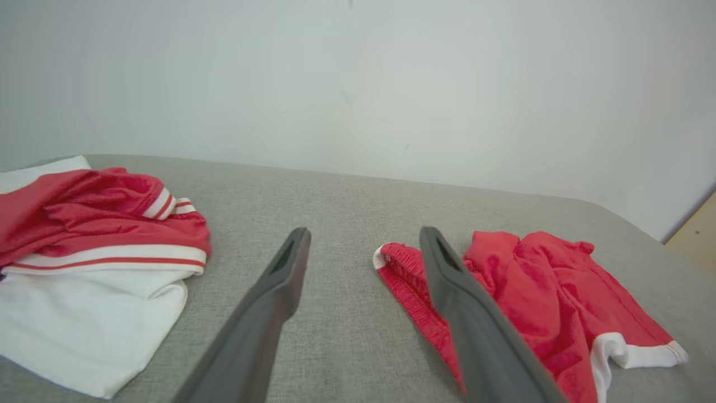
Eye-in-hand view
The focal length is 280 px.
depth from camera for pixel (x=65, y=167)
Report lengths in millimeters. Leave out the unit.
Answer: 283
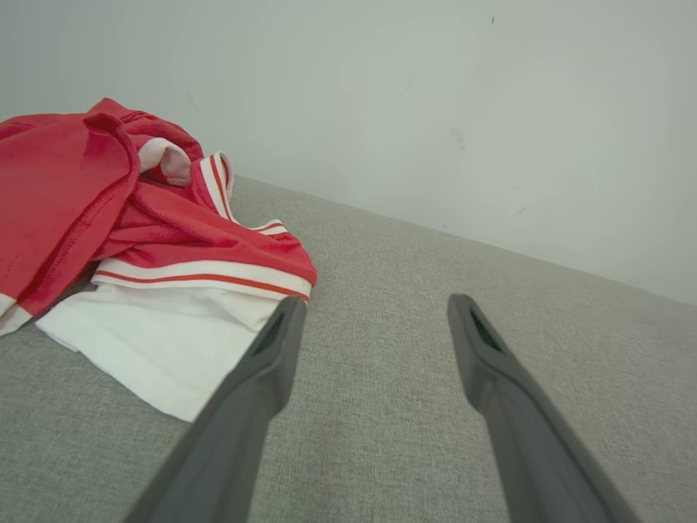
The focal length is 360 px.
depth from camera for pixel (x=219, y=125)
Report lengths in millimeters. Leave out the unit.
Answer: 574
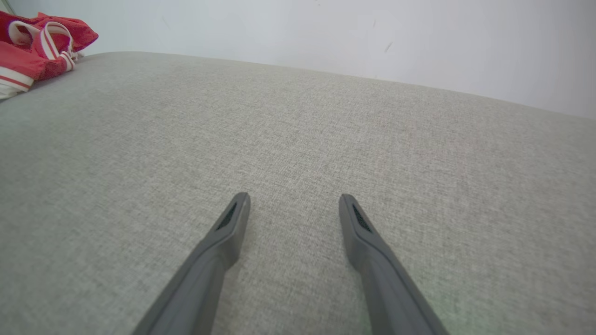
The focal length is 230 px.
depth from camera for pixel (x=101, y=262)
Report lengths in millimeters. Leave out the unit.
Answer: 94
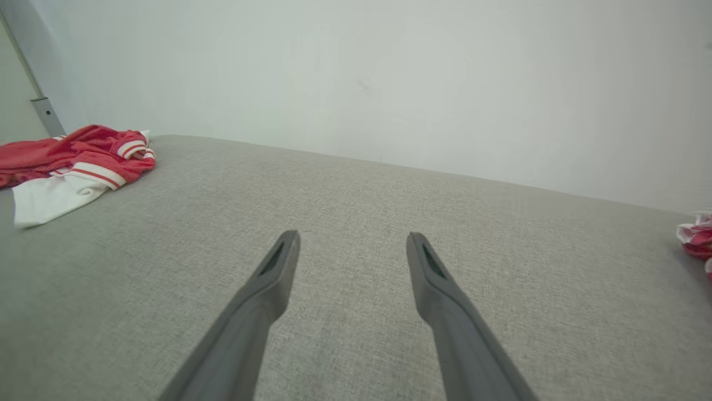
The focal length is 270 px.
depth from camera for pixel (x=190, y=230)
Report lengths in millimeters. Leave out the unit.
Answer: 248
